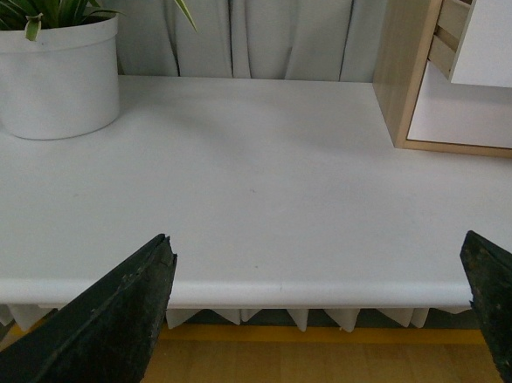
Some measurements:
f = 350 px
Distance from the claw tips to the plant pot at (x=58, y=78) is estimated at 0.41 m.
